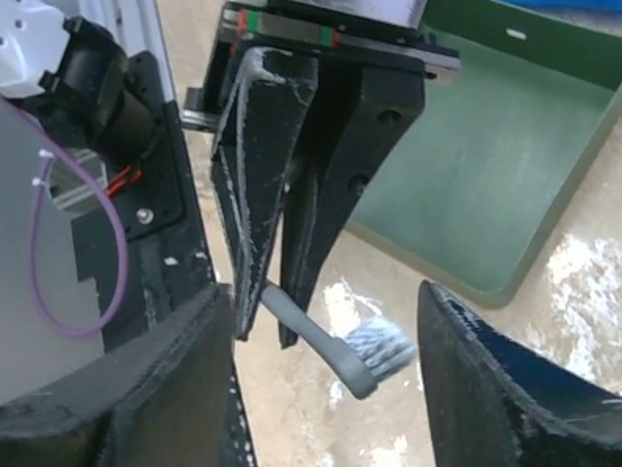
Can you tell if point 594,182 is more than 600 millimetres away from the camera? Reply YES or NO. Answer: NO
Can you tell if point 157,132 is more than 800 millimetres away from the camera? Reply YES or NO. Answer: NO
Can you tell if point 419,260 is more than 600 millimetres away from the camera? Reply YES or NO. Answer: NO
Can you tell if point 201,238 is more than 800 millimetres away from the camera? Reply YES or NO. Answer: NO
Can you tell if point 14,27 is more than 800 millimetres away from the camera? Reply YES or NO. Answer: NO
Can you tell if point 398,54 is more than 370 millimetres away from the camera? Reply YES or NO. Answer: NO
